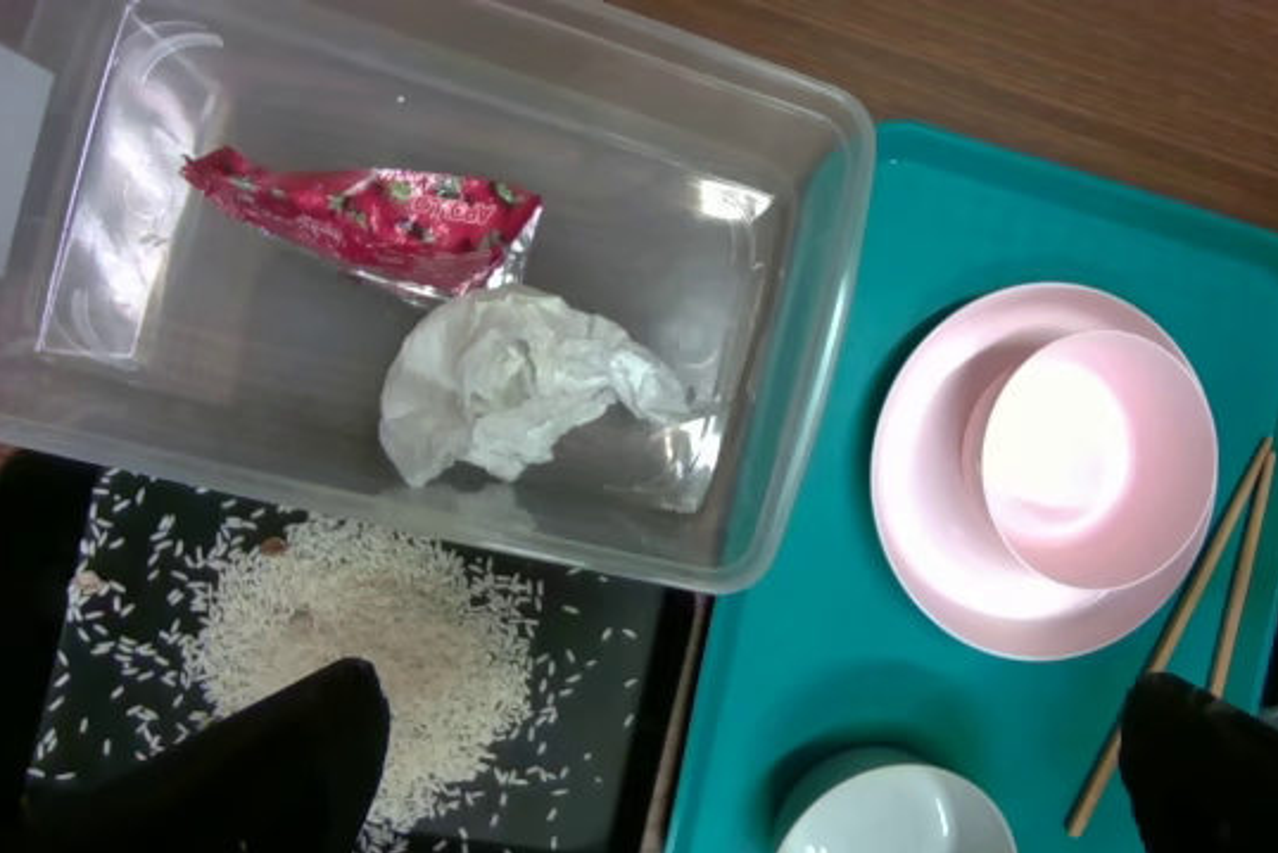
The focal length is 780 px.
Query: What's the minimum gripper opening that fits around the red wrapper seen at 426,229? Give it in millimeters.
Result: 41
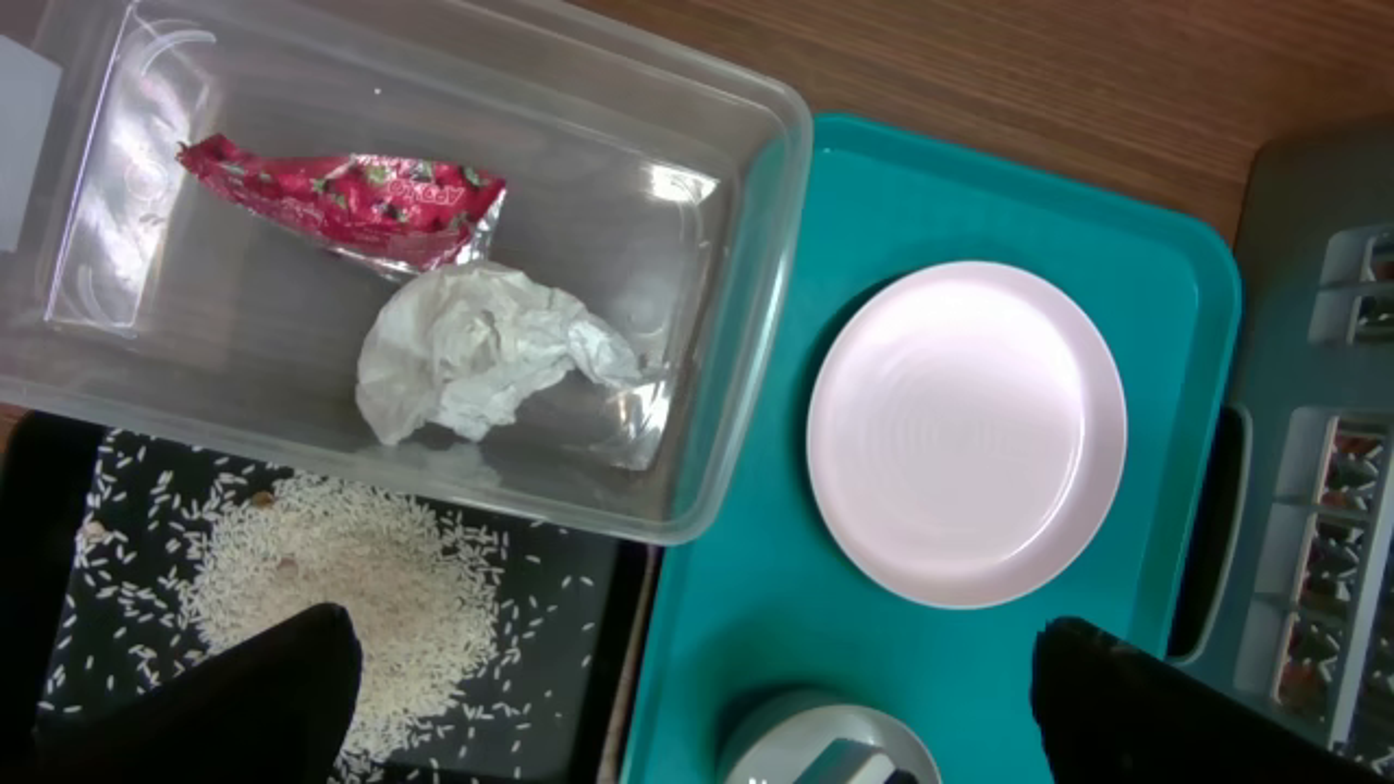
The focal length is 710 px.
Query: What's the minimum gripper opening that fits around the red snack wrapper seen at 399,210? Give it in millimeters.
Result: 41
